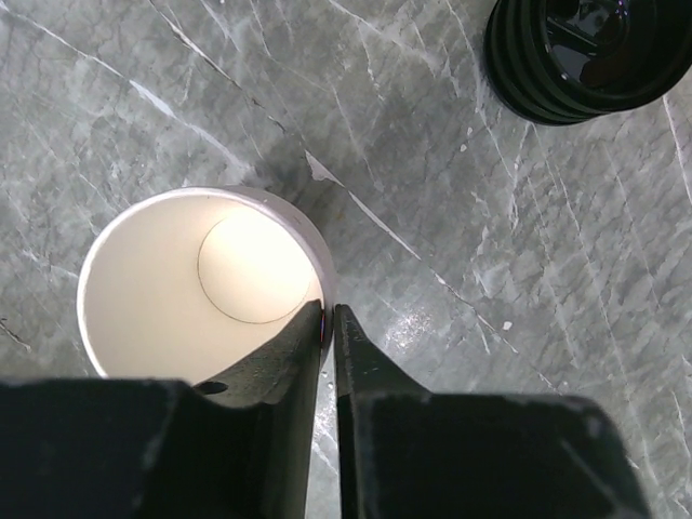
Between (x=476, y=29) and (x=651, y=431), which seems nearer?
(x=476, y=29)

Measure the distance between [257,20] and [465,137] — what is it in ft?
0.470

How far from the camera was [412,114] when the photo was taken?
0.851 ft

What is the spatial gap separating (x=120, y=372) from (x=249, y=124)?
166 mm

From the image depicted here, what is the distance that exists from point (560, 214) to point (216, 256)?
0.702 feet

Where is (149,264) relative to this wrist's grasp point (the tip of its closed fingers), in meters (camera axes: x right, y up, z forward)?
(-0.072, 0.017, 0.018)

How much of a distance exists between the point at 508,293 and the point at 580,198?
2.97 inches

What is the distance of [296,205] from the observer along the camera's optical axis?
0.884 feet

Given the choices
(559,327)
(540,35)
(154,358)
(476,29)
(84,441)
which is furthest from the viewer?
(559,327)

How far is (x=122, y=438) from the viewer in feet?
0.103

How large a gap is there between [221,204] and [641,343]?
29.1 centimetres

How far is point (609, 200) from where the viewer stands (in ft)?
0.886

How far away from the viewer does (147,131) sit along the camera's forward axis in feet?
0.852

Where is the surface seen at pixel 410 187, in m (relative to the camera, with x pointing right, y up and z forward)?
(0.042, 0.047, 0.268)

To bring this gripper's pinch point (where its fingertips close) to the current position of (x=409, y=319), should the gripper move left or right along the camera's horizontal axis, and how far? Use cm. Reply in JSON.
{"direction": "right", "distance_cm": 4.9}

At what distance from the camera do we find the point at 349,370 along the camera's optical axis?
0.285 ft

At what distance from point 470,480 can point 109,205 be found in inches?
11.46

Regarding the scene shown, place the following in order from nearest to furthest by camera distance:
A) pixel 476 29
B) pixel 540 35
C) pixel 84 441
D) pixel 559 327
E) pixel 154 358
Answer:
pixel 84 441, pixel 154 358, pixel 540 35, pixel 476 29, pixel 559 327

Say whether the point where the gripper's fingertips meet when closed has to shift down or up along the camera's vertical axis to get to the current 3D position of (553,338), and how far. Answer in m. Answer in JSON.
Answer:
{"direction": "down", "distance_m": 0.035}

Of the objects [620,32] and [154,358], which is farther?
[620,32]

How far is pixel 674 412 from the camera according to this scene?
0.299 metres

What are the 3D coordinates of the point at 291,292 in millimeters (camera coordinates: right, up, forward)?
(-27, -15, 216)

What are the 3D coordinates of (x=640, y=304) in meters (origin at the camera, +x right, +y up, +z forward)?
(0.200, -0.028, 0.283)

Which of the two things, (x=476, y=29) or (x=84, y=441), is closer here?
(x=84, y=441)

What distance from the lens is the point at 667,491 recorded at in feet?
1.019

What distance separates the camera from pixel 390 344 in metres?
0.287

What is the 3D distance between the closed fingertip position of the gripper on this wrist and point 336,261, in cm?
12.8
